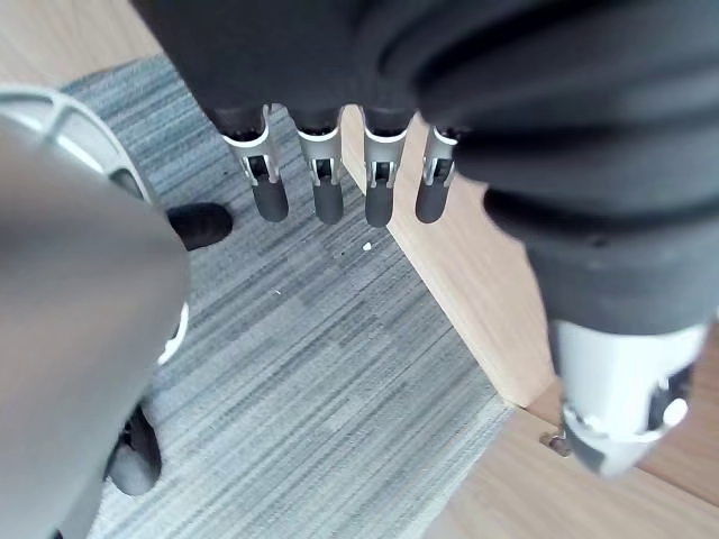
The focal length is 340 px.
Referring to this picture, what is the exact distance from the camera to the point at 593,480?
478 millimetres

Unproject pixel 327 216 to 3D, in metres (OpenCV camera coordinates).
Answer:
(-0.020, -0.030, 0.166)

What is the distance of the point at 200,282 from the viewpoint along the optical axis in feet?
1.735

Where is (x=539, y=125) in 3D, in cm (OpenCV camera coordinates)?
(2.1, -1.8, 4.1)

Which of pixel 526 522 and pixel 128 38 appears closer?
pixel 128 38

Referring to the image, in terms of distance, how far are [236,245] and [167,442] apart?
31.8cm

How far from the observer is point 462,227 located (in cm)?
59.5

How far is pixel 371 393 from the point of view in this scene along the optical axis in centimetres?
61.4

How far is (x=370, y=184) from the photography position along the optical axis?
0.158m

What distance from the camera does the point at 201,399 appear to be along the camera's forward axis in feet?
1.731

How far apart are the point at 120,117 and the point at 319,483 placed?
0.658 m

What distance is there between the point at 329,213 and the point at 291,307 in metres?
0.429

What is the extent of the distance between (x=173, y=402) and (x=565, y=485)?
0.599m

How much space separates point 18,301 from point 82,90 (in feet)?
1.792

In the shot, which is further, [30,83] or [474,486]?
[474,486]

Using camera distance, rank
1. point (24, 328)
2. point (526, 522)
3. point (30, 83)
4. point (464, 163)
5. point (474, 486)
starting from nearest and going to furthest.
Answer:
point (464, 163) < point (24, 328) < point (30, 83) < point (526, 522) < point (474, 486)

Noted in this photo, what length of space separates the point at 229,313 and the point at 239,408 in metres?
0.153

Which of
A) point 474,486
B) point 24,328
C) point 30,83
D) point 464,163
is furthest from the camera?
point 474,486

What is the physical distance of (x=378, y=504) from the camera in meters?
0.623

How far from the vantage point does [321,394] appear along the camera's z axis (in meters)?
0.585

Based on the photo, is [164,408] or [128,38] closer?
[128,38]

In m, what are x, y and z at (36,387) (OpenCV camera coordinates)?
(-0.112, 0.037, 0.114)

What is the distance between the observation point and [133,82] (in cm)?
50.1
